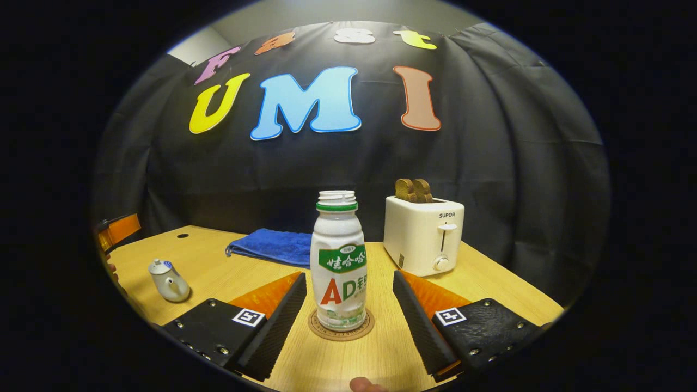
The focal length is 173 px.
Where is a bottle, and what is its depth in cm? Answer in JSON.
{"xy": [339, 261], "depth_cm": 14.5}
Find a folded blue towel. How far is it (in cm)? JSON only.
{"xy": [268, 245], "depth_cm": 43.0}
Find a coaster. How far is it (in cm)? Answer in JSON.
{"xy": [342, 329], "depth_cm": 15.5}
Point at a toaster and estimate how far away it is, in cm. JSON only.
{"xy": [421, 234], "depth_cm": 27.8}
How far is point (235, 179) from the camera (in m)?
0.510
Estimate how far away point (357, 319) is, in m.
0.162
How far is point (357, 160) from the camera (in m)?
0.485
